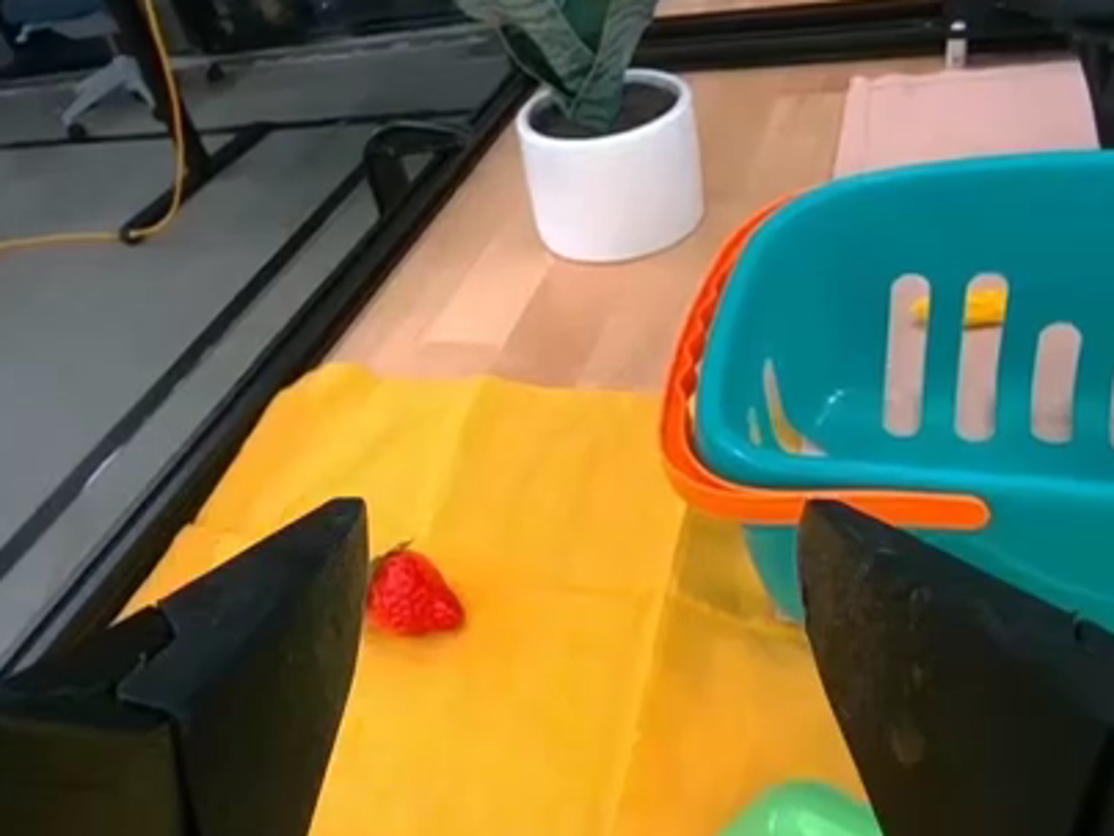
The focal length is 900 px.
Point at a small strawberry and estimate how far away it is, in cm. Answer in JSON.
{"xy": [409, 600], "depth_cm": 31.1}
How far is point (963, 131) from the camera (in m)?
0.512
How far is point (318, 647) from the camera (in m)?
0.086
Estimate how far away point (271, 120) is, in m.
3.227
